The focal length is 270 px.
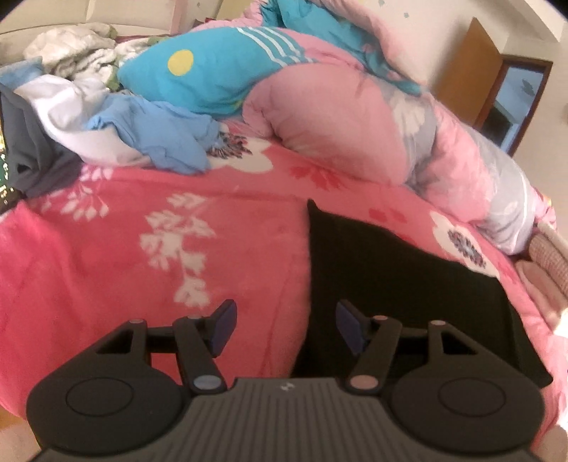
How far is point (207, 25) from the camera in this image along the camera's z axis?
52.6cm

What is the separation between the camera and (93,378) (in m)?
0.053

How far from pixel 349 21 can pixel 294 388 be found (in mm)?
829

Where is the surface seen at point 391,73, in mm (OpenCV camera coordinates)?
(257, -414, 511)

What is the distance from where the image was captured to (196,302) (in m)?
0.197

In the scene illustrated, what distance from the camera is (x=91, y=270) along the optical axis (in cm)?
17.1

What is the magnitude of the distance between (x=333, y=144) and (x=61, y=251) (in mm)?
492

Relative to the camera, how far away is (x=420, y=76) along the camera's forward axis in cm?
48.2

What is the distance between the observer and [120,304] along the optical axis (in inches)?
6.45

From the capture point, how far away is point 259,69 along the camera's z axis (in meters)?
0.430

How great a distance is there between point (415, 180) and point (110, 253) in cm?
70.7

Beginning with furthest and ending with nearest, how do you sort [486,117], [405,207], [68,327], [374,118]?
[486,117] > [405,207] > [374,118] > [68,327]

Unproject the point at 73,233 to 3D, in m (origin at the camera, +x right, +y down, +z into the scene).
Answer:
(-0.200, -0.009, 0.191)

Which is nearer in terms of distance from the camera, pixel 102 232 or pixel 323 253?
pixel 102 232

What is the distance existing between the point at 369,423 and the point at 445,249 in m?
0.557

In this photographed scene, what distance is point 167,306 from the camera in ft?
0.601

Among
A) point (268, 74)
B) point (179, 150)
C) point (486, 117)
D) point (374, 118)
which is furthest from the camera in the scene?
point (486, 117)

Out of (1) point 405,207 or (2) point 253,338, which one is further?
(1) point 405,207

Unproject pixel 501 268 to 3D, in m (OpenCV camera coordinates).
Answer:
(0.619, 0.070, 0.573)

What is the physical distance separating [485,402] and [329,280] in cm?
22.9

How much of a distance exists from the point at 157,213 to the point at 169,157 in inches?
4.67

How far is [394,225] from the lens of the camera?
0.485 m

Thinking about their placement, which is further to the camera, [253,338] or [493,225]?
[493,225]
